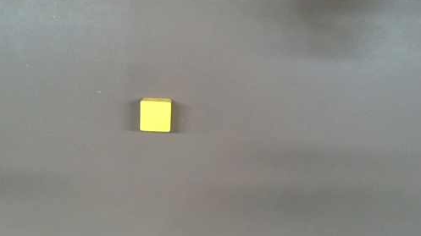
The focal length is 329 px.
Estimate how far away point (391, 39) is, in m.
0.552
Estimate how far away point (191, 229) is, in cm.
62.5
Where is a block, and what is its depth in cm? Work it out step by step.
Position in the image: (154, 114)
Endpoints: (155, 98), (155, 132)
Apparent size = 132 - 98 = 34 px
Real size ~ 5.5 cm
Distance from the camera = focal length * real size / apparent size = 329 * 5.5 / 34 = 53.2 cm
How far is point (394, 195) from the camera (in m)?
0.610
